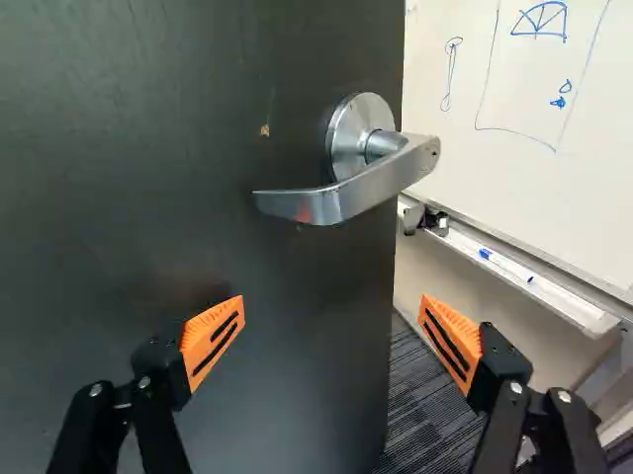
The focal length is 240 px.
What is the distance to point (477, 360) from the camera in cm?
11.5

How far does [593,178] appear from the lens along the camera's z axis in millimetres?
386

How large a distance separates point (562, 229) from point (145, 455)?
65.1 cm

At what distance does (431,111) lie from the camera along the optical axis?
2.091 feet

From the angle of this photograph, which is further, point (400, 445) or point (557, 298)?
point (400, 445)

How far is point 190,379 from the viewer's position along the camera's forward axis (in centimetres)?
12.2

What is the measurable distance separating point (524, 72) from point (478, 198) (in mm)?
263

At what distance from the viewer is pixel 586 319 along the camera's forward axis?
1.347 feet

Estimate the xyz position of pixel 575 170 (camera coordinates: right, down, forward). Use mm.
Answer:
(445, -136, 406)

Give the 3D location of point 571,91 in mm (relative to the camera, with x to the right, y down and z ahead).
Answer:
(414, -262, 378)

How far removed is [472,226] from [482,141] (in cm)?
20.9

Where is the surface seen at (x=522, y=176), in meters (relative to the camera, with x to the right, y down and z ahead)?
(0.413, -0.147, 0.485)

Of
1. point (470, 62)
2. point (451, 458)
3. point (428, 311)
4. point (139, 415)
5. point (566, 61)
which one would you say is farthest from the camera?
point (451, 458)

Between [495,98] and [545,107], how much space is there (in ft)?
0.338

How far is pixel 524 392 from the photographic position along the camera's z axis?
0.101 meters

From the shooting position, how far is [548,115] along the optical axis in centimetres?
41.7

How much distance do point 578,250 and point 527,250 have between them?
0.274ft

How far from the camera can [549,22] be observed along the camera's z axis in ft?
1.216

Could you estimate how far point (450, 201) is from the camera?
0.670 m

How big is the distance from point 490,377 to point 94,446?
0.538ft

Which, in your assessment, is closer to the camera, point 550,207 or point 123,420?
point 123,420

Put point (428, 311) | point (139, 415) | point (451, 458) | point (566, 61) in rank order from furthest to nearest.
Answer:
point (451, 458), point (566, 61), point (428, 311), point (139, 415)

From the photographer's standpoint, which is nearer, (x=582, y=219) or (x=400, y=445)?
(x=582, y=219)
